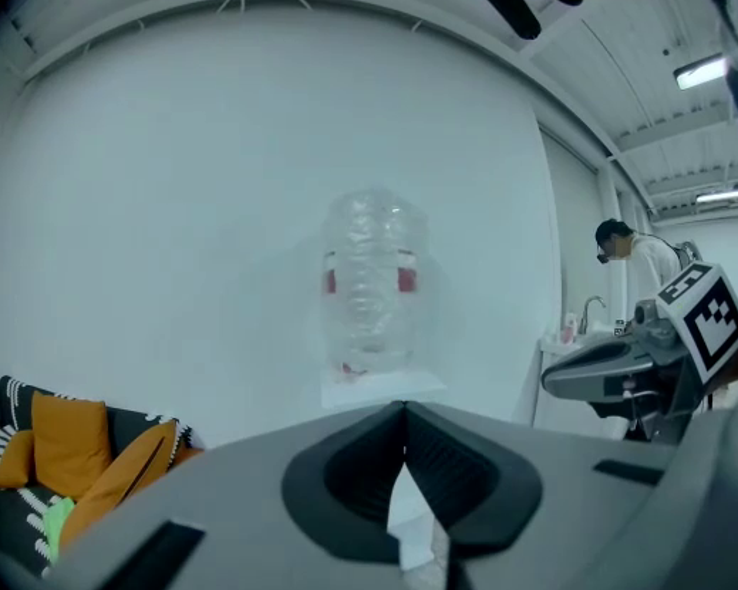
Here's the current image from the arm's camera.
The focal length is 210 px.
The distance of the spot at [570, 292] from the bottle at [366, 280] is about 184.0 centimeters.
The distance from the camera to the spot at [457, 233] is 82.7 centimeters.
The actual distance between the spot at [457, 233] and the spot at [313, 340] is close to 69.5 centimeters.
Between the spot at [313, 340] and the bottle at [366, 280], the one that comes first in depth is the bottle at [366, 280].
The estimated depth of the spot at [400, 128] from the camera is 78.0 centimeters.
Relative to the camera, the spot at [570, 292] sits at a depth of 130.0 centimeters.
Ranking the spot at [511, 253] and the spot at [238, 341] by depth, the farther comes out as the spot at [511, 253].
